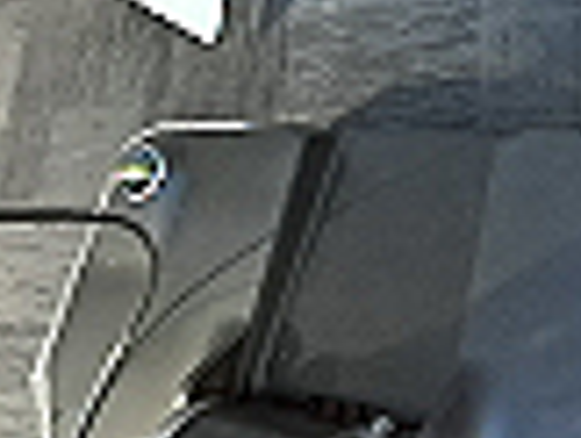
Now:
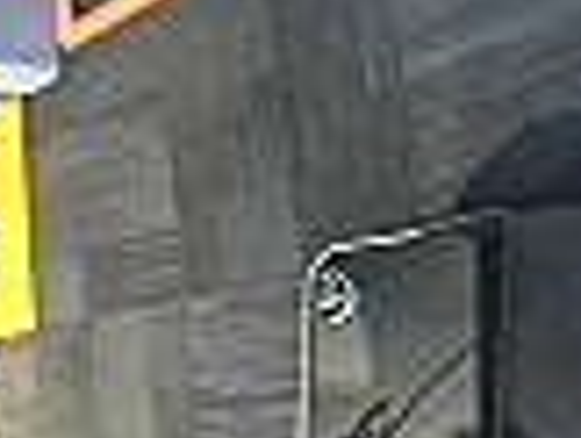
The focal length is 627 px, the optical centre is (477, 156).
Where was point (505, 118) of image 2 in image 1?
[377, 75]
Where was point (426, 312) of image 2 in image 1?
[232, 201]
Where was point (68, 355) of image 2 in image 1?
out of view
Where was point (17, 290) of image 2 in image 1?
out of view
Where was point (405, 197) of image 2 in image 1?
hidden
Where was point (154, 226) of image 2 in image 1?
out of view
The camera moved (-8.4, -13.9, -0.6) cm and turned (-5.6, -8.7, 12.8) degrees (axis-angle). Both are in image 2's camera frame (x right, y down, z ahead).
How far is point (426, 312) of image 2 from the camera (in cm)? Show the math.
Same point in image 1: (232, 201)
Lens distortion: small
Corrected for the turn = (232, 201) rotated by (5.6, 8.7, -12.8) degrees = (345, 180)
Disparity in y = 180 − 312 = -132 px
Pixels from centre = 180 − 156 = 24 px
Depth = (focal length × move down − pixels from centre × move ahead) ÷ disparity = (627 × (-13.9) − 24 × (-0.6)) ÷ (-132) = (-8715.3 − (-14.4)) ÷ (-132) = -8700.9 ÷ (-132) = 65.9 cm
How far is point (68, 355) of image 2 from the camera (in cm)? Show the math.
Same point in image 1: out of view, so can't triangulate
Depth by eye ≈ 146.9 cm
